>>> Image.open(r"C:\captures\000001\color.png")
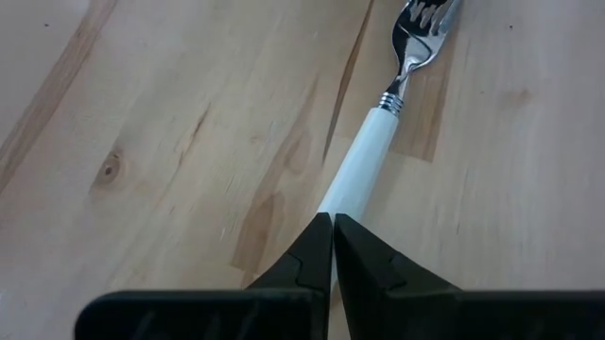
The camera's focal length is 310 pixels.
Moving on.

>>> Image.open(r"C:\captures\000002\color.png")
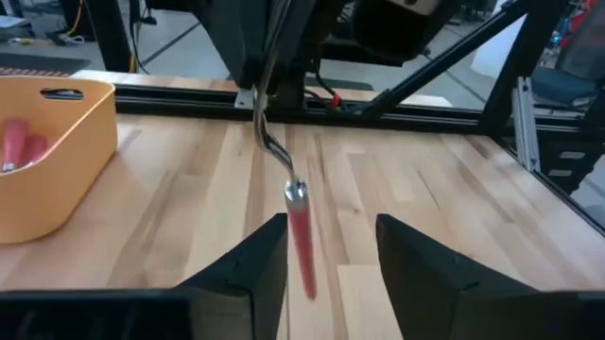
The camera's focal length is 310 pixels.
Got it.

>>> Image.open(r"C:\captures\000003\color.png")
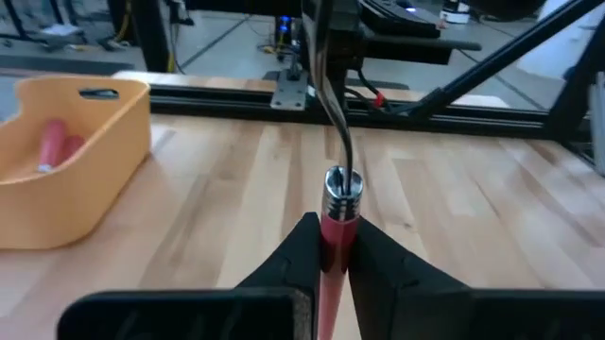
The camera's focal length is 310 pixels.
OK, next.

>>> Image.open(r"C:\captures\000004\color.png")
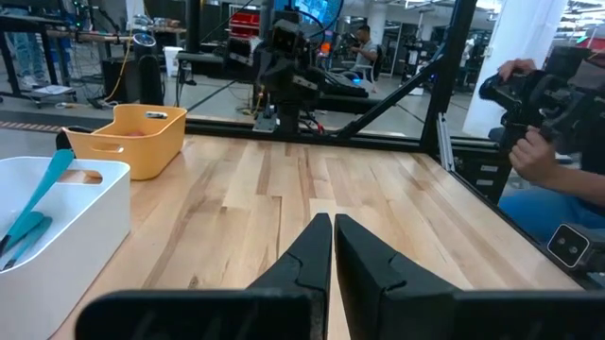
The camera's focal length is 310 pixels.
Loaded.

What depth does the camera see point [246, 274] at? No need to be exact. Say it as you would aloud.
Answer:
three hundred thirty millimetres
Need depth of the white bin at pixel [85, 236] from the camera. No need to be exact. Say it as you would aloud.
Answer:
two hundred seventy-one millimetres
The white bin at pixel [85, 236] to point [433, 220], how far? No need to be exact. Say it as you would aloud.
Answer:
four hundred forty-seven millimetres
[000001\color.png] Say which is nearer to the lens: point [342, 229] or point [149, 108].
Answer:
point [342, 229]
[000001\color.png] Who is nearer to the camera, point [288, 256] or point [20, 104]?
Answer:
point [288, 256]
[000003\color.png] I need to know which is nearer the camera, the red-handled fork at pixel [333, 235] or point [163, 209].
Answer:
the red-handled fork at pixel [333, 235]
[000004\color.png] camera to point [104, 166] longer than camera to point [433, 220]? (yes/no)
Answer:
no
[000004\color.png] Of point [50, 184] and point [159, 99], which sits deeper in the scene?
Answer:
point [159, 99]
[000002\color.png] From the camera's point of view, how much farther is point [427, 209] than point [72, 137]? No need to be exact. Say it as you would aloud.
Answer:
eighty-seven millimetres
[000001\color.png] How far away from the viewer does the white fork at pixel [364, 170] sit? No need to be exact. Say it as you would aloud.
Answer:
one hundred twenty millimetres
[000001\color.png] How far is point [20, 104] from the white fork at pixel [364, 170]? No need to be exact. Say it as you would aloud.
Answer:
one hundred fifty millimetres
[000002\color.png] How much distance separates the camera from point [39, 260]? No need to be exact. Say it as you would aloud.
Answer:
two hundred fifty-one millimetres
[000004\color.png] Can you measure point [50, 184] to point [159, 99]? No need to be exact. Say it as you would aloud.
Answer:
one thousand seven hundred twenty-seven millimetres
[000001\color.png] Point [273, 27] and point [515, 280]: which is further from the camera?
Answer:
point [273, 27]
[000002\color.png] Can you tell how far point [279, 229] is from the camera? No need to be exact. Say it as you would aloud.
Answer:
eighty-eight millimetres
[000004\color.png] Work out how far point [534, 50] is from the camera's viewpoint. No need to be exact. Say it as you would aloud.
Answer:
two thousand eight hundred eighty-five millimetres
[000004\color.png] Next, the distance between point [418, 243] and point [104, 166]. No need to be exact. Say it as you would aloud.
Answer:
four hundred nine millimetres
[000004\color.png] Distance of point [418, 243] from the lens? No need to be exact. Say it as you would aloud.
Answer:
four hundred fifteen millimetres
